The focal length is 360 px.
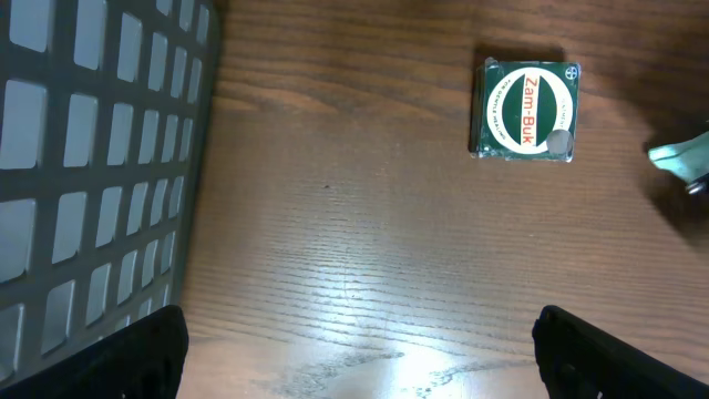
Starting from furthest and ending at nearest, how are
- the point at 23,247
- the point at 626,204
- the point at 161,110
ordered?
the point at 626,204 > the point at 161,110 > the point at 23,247

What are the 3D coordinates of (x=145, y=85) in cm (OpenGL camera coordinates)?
(-10.7, 5.8, -17.9)

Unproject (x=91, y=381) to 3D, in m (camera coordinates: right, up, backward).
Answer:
(-0.050, -0.034, -0.067)

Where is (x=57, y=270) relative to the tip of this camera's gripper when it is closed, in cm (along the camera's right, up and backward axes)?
(-11.2, 0.7, -3.9)

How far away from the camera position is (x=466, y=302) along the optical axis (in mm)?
273

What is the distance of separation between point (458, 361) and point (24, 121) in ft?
0.95

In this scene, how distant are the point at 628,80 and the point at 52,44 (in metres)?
0.32

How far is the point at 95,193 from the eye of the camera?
15.5cm

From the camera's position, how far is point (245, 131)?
270mm

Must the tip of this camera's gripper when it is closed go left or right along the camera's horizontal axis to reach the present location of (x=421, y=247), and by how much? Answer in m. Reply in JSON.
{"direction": "right", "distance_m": 0.049}

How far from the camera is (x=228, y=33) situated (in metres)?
0.26

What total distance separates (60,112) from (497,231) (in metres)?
0.26

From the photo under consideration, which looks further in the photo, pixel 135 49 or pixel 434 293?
pixel 434 293

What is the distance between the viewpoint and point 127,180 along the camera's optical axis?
180 millimetres

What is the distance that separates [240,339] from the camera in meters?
0.29

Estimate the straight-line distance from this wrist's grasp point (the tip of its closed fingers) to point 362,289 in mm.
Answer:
185

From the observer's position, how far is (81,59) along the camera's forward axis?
0.13 m

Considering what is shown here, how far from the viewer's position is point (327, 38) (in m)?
0.26

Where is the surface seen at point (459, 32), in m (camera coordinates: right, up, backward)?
(0.072, 0.119, -0.254)

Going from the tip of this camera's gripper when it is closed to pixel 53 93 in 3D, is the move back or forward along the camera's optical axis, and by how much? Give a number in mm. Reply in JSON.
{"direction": "forward", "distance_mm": 27}

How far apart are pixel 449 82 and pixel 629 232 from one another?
0.17 meters

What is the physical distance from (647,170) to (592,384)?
254 mm

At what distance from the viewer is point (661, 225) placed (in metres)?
0.26

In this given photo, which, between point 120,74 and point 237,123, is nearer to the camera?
point 120,74

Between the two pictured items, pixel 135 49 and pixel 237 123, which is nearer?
pixel 135 49

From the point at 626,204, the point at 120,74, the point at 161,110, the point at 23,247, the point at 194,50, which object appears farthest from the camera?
the point at 626,204

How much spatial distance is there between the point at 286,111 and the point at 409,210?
0.12 meters
